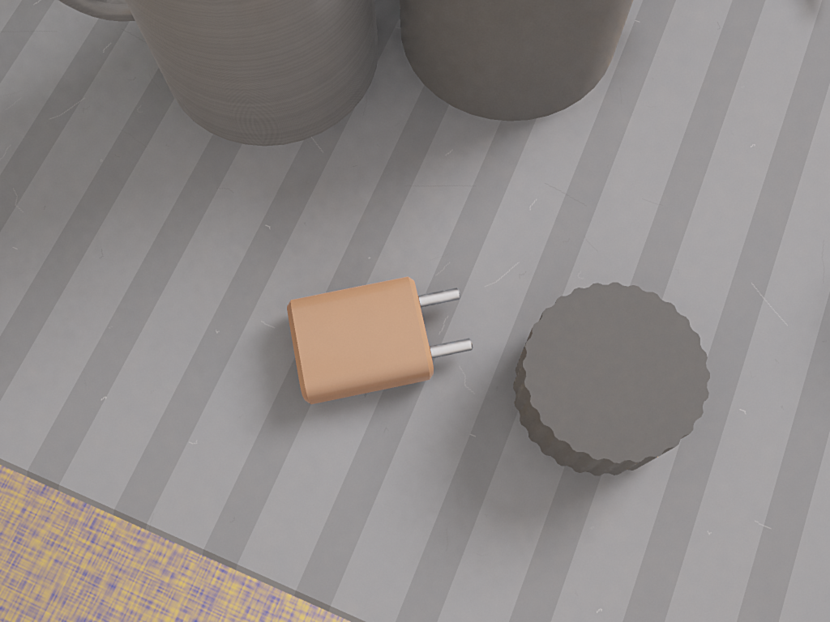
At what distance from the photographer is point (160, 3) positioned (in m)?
0.254

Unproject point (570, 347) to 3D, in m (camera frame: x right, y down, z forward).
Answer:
(0.049, 0.011, 0.270)

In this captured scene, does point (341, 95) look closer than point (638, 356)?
No

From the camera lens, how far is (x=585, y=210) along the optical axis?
319 millimetres

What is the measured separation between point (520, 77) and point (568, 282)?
0.247ft

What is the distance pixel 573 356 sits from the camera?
26.9 cm

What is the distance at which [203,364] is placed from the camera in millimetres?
301

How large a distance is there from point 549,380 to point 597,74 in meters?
0.129

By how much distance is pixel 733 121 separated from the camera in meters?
0.330

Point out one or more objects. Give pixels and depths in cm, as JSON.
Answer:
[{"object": "charger", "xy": [365, 338], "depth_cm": 28.7}]

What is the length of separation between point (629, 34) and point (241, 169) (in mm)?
164

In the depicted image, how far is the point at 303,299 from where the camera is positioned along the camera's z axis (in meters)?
0.294

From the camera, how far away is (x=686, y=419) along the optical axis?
0.262 metres

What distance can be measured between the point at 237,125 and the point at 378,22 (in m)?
0.077

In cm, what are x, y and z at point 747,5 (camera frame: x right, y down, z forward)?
(13.6, -12.5, 34.6)

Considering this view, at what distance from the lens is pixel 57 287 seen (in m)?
0.311

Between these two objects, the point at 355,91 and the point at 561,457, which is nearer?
the point at 561,457
